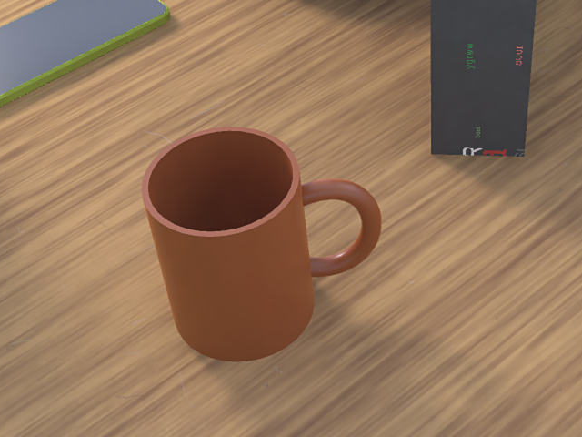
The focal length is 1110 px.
1. Tell me the distance from the viewpoint to the mug at (255, 263).
A: 0.24 meters
B: 0.50 meters
C: 0.11 meters
D: 1.05 meters
B
2. Estimate how far from the lens the phone at (45, 46) is.
A: 0.34 meters
B: 0.73 meters
B
3. Point (446, 340): more than 0.4 meters from the lens or not?
A: Yes
B: No
A
4. distance camera point (387, 395)
A: 0.52 meters
B: 0.26 meters
A
5. what is distance of point (513, 66) to the camera
A: 0.41 meters
B: 0.59 meters
B
